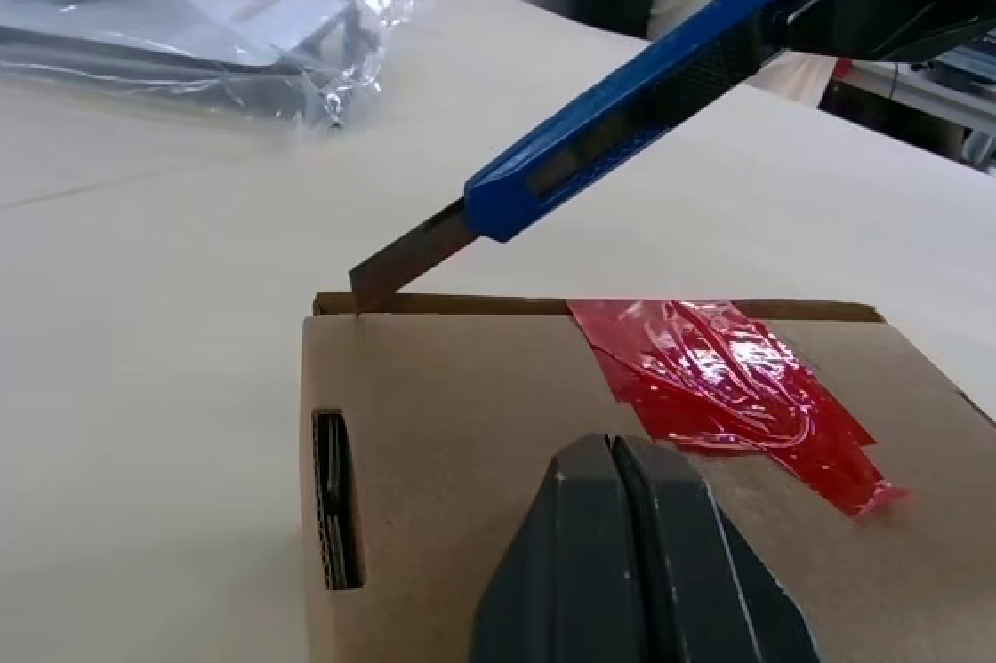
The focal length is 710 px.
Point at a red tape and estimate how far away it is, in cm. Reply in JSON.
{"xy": [710, 383], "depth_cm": 14.2}
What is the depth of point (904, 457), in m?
0.136
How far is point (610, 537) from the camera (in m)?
0.070
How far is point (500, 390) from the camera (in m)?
0.126
